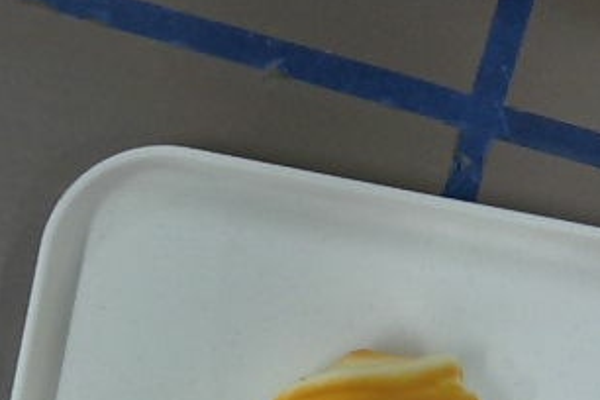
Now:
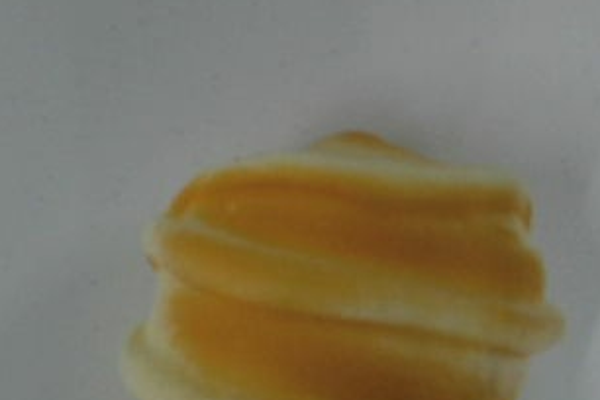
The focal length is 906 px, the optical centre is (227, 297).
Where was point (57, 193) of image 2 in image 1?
out of view
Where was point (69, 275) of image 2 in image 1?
out of view
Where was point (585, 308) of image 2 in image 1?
out of view
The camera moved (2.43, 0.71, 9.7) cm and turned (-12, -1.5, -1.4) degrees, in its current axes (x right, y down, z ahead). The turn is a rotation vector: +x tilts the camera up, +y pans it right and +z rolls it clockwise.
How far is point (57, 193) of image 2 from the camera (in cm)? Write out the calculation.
In image 1: out of view, so can't triangulate
Estimated depth ≈ 17.2 cm
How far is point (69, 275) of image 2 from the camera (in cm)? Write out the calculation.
In image 1: out of view, so can't triangulate
Estimated depth ≈ 17.5 cm
